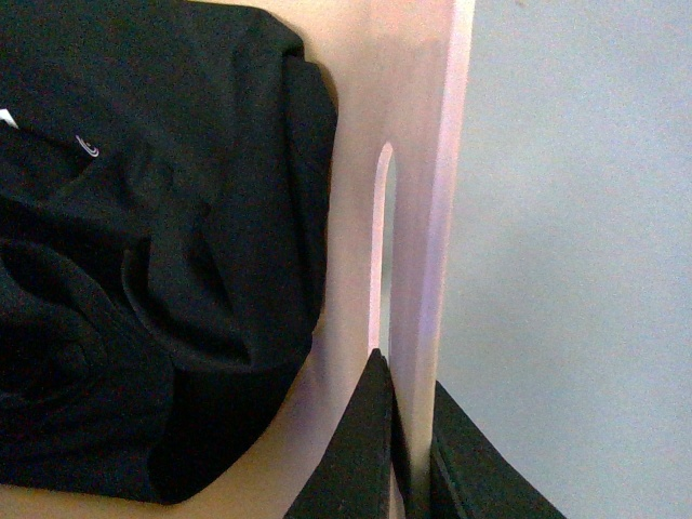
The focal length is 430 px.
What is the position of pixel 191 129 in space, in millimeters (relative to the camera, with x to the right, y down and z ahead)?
(-73, -64, 203)

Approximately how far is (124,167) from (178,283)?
0.076 m

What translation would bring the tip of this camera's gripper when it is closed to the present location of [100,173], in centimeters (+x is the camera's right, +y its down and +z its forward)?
(-13.9, -7.1, 12.7)

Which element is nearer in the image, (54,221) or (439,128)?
(439,128)

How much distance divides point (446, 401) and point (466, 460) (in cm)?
1.2

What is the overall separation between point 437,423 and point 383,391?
0.037 ft

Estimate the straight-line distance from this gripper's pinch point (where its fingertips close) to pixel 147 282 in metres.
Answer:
0.159

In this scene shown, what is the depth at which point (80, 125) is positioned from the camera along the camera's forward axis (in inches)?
8.78

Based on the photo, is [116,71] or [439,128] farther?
[116,71]

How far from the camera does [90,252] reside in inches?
9.34

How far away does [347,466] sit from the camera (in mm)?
65

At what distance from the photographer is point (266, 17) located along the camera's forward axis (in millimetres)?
195

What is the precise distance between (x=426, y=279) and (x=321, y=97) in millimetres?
142

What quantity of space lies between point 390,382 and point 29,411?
0.730ft

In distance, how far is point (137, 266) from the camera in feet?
0.741

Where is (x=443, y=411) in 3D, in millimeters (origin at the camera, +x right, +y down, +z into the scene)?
(17, 25, 74)

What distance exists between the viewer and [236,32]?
19.5 centimetres

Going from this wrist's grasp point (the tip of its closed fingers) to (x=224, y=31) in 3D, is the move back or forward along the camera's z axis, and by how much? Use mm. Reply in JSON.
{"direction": "forward", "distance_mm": 95}

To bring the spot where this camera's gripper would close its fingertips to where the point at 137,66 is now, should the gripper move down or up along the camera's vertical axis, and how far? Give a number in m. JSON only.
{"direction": "up", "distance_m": 0.116}

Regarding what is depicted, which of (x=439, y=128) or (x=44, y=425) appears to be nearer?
(x=439, y=128)

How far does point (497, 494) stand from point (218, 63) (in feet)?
0.658

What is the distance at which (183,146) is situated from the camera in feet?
0.674

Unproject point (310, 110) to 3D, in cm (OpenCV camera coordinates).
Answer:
(-1.5, -6.7, 18.7)

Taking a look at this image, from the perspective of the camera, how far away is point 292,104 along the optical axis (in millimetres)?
188

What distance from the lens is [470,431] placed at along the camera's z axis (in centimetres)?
7.0
